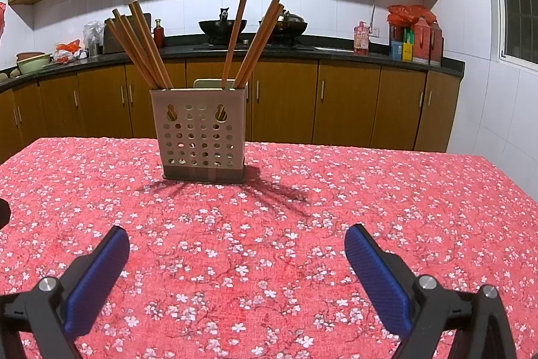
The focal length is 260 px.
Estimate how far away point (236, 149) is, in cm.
37.9
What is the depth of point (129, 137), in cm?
161.9
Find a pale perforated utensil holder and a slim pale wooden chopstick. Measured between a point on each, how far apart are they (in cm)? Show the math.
Pale perforated utensil holder: pixel (199, 123), depth ≈ 36.2 cm
Slim pale wooden chopstick: pixel (149, 45), depth ≈ 31.1 cm
Offset across the image ≈ 11.7 cm
Depth offset = 36.2 - 31.1 = 5.1 cm
Straight-line distance = √(offset across the image² + depth offset²) = √(11.7² + 5.1²) = 12.8 cm
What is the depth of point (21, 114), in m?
1.305
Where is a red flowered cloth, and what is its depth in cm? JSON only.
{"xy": [237, 317], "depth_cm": 19.7}
